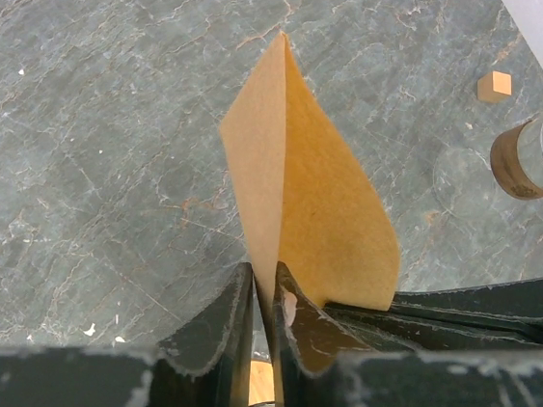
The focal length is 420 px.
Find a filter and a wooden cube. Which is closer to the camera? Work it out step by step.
Filter: pixel (313, 209), depth ≈ 14.4 cm
Wooden cube: pixel (494, 85), depth ≈ 46.8 cm
Comparison: 14.4 < 46.8
Closer: filter
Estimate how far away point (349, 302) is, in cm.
15.4
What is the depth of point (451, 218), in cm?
45.5
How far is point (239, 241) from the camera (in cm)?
39.2
